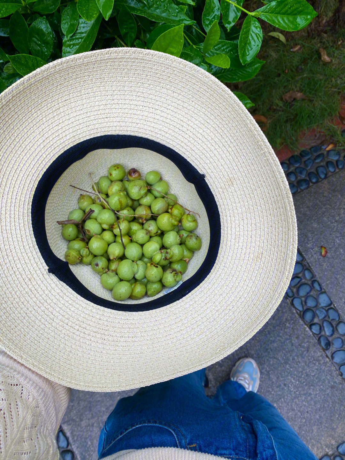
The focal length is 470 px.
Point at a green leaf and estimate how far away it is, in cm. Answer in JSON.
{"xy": [238, 71], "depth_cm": 58.5}
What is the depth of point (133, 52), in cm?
50.8
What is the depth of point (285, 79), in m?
0.794
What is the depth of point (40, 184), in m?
0.553
